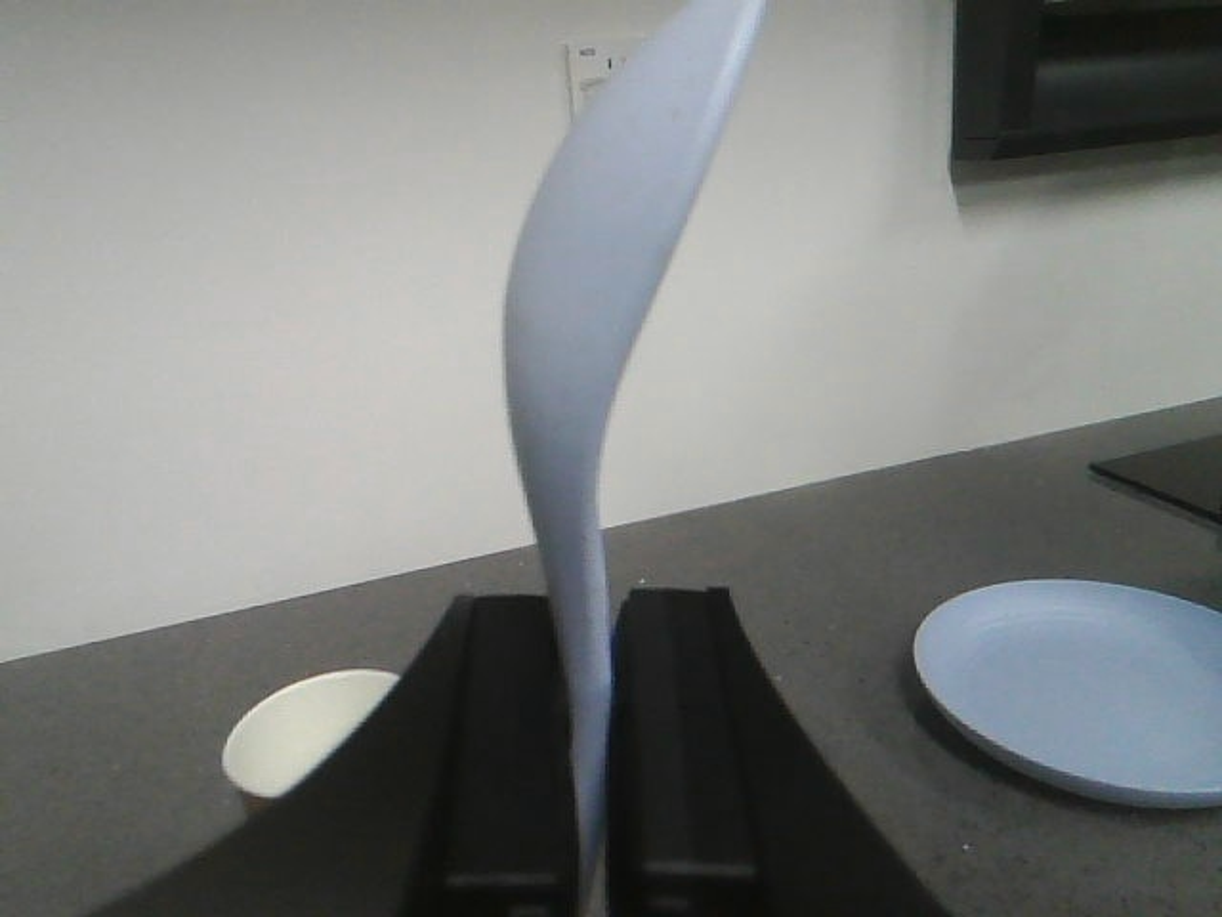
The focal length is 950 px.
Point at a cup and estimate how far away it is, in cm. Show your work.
Location: (298, 725)
Opposite edges: (233, 782), (360, 669)
Size in the image = √((360 - 233)² + (782 - 669)²) = 170 px
True size ≈ 7.7 cm
Distance = focal length · true size / size in the image = 950 · 7.7 / 170 = 43.0 cm
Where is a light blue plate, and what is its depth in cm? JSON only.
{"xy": [1083, 682], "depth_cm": 59.5}
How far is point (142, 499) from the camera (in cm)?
78.0
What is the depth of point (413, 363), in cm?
82.3
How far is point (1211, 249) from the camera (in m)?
1.070
